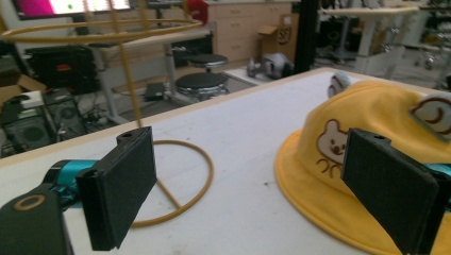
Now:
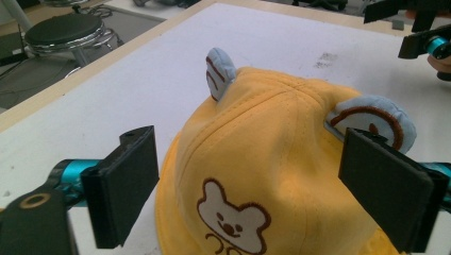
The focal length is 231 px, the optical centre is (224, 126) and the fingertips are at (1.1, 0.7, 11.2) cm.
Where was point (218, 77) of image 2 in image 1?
[339, 85]
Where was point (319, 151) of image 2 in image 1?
[401, 124]
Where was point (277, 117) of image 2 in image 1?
[375, 94]
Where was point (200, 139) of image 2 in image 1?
[328, 102]
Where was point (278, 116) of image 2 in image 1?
[376, 93]
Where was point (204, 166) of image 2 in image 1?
[329, 113]
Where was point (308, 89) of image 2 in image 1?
[398, 88]
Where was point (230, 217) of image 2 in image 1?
[339, 140]
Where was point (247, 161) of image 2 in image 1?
[356, 109]
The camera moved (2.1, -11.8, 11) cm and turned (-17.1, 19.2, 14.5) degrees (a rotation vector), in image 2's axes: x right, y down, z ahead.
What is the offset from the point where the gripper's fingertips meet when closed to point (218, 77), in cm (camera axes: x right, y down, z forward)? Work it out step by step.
Same point in image 1: (339, 85)
Lens distortion: small
Without the rotation = (339, 85) rotated by (17.1, -19.2, -14.5) degrees = (239, -4)
Parallax in y = -4 - 77 = -81 px
Pixels from centre = -4 - 126 = -130 px
Depth = (focal length * move down - pixels from centre * move ahead) / parallax = (231 * (-11.8) - (-130) * 11) / (-81) = (-2725.8 - (-1430)) / (-81) = -1295.8 / (-81) = 16.0 cm
Right of the camera = (x - centre x) * depth / focal length = (218 - 224) * 16.0 / 231 = -0.4 cm
Down from the camera = (y - centre y) * depth / focal length = (77 - 126) * 16.0 / 231 = -3.4 cm
Offset = (right, down, depth) - fingertips = (-0.4, -3.4, 16.0) - (1.1, 0.7, 11.2) = (-1.5, -4.1, 4.8) cm
Would the fingertips close on that exact spot? no
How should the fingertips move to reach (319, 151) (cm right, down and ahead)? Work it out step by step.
Same point in image 1: (401, 124)
Lens distortion: small
Without the rotation = (401, 124) rotated by (17.1, -19.2, -14.5) degrees = (295, 28)
Parallax in y = 28 - 151 = -123 px
Pixels from centre = 28 - 126 = -98 px
Depth = (focal length * move down - pixels from centre * move ahead) / parallax = (231 * (-11.8) - (-98) * 11) / (-123) = (-2725.8 - (-1078)) / (-123) = -1647.8 / (-123) = 13.4 cm
Right of the camera = (x - centre x) * depth / focal length = (319 - 224) * 13.4 / 231 = 5.5 cm
Down from the camera = (y - centre y) * depth / focal length = (151 - 126) * 13.4 / 231 = 1.5 cm
Offset = (right, down, depth) - fingertips = (5.5, 1.5, 13.4) - (1.1, 0.7, 11.2) = (4.4, 0.8, 2.2) cm
Would the fingertips close on that exact spot? no
